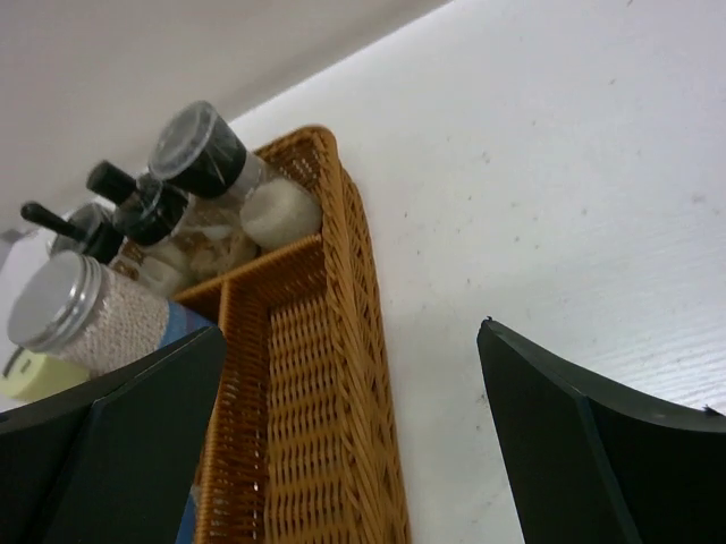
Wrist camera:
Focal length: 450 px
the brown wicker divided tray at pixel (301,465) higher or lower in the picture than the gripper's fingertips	Lower.
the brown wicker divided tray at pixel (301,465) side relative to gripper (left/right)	Left.
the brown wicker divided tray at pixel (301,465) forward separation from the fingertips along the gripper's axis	1.1 cm.
